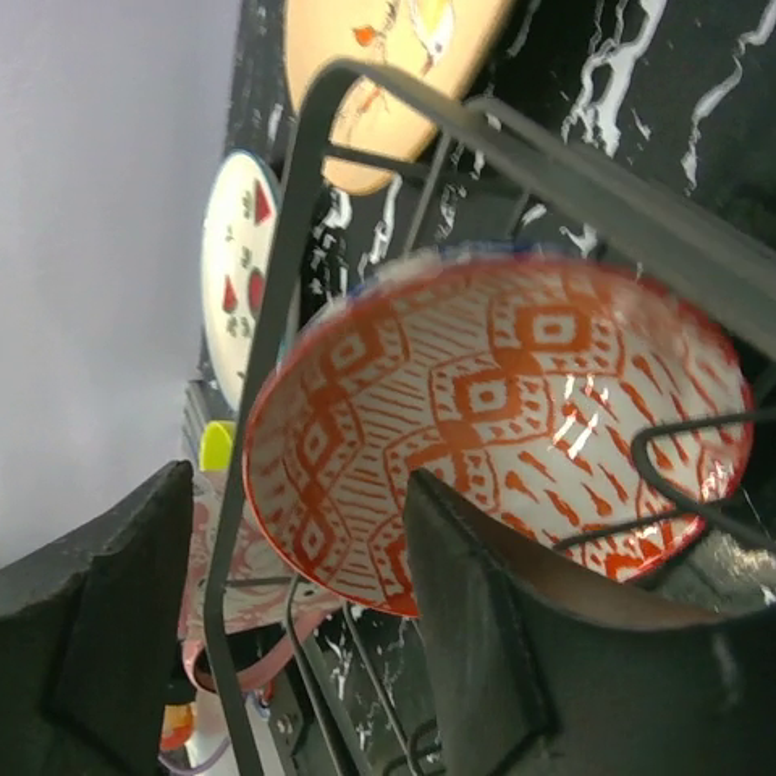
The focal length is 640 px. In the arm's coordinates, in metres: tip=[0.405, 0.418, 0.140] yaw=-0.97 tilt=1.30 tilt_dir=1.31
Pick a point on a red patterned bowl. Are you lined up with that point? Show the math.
Red patterned bowl: pixel (505, 379)
Going straight down, the gripper lands at: (589, 452)
Gap right in the image ~ -0.014 m
Gap up in the image ~ 0.022 m
Image right, in the arm's axes = (cos(yaw), sin(yaw)) = (cos(-0.97), sin(-0.97)) = (0.565, -0.825)
Image up, in the arm's axes = (-sin(yaw), cos(yaw)) = (0.825, 0.565)
Move = gap right * image right + gap up * image up = -0.014 * (0.565, -0.825) + 0.022 * (0.825, 0.565) = (0.010, 0.024) m
Goal = tip + move = (0.405, 0.418) + (0.010, 0.024) = (0.415, 0.442) m
Distance to move = sqrt(0.010**2 + 0.024**2) = 0.026 m
Lined up (within 0.02 m)? 0.026 >= 0.02, so no
